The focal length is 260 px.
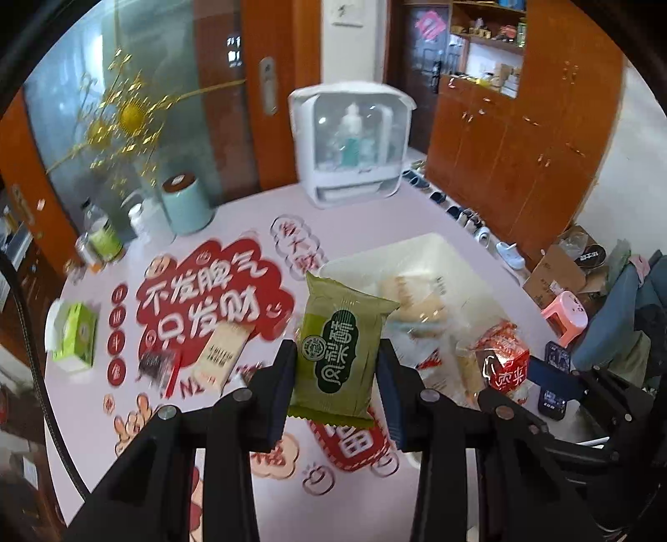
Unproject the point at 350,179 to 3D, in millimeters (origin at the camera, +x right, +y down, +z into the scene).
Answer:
(44, -239, 564)

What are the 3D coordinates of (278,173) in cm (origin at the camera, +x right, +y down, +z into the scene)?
(-15.5, -31.9, 68.9)

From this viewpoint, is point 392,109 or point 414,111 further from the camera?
point 414,111

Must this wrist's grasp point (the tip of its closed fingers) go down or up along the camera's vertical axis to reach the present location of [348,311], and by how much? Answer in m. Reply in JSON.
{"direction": "up", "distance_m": 0.022}

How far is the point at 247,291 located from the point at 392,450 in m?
0.370

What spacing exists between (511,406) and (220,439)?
0.091 meters

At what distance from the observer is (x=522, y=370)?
13.0 centimetres

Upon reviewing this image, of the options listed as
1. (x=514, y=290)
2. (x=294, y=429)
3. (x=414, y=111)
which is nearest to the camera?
(x=294, y=429)

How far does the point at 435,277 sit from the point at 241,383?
353mm

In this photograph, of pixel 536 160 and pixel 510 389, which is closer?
pixel 510 389

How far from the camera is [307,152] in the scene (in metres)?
0.506

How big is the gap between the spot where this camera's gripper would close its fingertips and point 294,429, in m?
0.260

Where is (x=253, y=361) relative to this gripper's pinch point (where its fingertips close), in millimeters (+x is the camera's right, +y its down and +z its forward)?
(-124, 91, 251)

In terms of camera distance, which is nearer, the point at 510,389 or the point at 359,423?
the point at 359,423

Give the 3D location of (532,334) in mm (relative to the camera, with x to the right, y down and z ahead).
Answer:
(414, 106, 401)

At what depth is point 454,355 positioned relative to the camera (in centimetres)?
37.1

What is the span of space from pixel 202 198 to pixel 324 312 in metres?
0.584

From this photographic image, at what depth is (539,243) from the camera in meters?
1.353

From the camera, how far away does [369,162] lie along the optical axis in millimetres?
564

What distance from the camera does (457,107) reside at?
149.9 cm

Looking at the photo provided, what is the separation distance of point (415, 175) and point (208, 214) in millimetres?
2101

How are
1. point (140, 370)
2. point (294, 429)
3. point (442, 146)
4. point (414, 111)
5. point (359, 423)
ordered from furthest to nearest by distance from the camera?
point (414, 111)
point (442, 146)
point (140, 370)
point (294, 429)
point (359, 423)

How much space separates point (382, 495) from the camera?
0.254 meters

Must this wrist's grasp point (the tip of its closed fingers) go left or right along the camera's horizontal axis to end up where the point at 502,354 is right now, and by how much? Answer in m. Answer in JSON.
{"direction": "right", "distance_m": 0.108}

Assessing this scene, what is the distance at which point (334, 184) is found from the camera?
56.2 cm

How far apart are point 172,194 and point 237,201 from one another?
0.680ft

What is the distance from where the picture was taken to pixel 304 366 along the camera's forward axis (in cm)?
10.9
